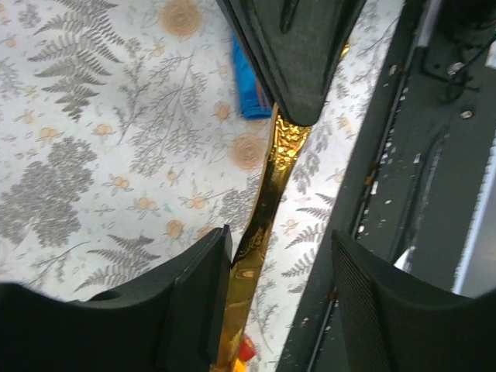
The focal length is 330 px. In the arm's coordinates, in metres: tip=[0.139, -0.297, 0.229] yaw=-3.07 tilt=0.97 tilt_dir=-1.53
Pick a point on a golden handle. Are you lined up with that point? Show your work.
Golden handle: pixel (288, 136)
Going straight down, the gripper lands at: (279, 231)
Error right in the image ≈ 0.003 m
Error up in the image ≈ 0.038 m
Image right, in the arm's axes = (cos(yaw), sin(yaw)) = (cos(-3.07), sin(-3.07)) = (-0.997, -0.072)
Image up, in the arm's axes = (-sin(yaw), cos(yaw)) = (0.072, -0.997)
Move = error right * image right + error up * image up = 0.003 * (-0.997, -0.072) + 0.038 * (0.072, -0.997) = (0.000, -0.038) m
Goal = tip + move = (0.139, -0.297) + (0.000, -0.038) = (0.139, -0.335) m
Distance to move = sqrt(0.000^2 + (-0.038)^2) = 0.038 m
Lined up (within 0.02 m)? 0.038 >= 0.02, so no
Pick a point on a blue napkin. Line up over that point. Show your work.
Blue napkin: pixel (254, 105)
Going straight down, the gripper lands at: (279, 231)
Error right in the image ≈ -0.021 m
Error up in the image ≈ 0.126 m
Image right, in the arm's axes = (cos(yaw), sin(yaw)) = (cos(-3.07), sin(-3.07)) = (-0.997, -0.072)
Image up, in the arm's axes = (-sin(yaw), cos(yaw)) = (0.072, -0.997)
Move = error right * image right + error up * image up = -0.021 * (-0.997, -0.072) + 0.126 * (0.072, -0.997) = (0.030, -0.124) m
Goal = tip + move = (0.139, -0.297) + (0.030, -0.124) = (0.169, -0.421) m
Distance to move = sqrt(0.030^2 + (-0.124)^2) = 0.128 m
Already lined up (within 0.02 m)? 0.128 >= 0.02, so no
